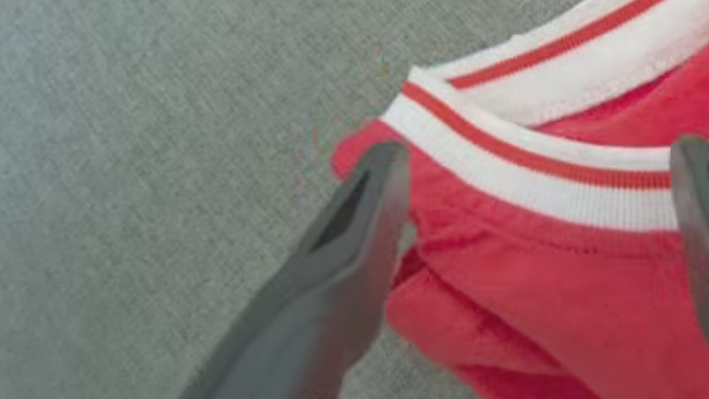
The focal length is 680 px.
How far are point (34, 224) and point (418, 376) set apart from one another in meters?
0.114

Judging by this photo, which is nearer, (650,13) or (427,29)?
(650,13)

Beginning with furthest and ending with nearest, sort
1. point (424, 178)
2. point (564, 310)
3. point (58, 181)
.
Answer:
point (58, 181) > point (424, 178) > point (564, 310)

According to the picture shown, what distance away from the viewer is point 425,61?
18.3 cm

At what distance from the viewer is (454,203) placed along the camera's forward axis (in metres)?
0.152

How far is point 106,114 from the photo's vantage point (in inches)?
8.23

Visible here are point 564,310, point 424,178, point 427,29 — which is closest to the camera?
point 564,310

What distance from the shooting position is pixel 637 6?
141 mm

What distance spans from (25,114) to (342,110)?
93mm

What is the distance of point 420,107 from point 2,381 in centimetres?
13.3

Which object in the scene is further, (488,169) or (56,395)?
(56,395)

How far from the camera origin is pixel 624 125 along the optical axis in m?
0.144

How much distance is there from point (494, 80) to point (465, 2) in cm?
3.9

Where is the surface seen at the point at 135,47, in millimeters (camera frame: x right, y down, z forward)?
(-60, -44, 211)

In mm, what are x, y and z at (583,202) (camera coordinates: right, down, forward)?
(48, 1, 139)

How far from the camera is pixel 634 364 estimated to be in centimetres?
12.6

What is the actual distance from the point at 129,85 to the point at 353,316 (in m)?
0.141

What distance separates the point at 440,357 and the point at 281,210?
60 millimetres

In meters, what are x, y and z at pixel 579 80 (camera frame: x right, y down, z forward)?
(0.051, -0.028, 0.148)

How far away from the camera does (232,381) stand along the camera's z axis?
76 millimetres

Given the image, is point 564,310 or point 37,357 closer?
point 564,310

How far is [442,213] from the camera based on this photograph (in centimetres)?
15.3

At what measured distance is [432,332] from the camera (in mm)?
149
